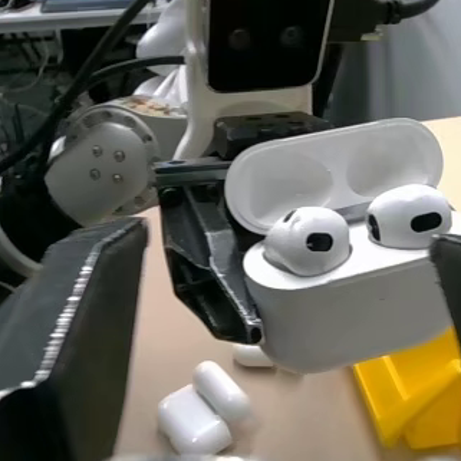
<question>Set the gripper width for the earbud seen at (308, 243): how wide is it?</question>
<answer>The earbud seen at (308, 243) is approximately 1.8 centimeters in width.</answer>
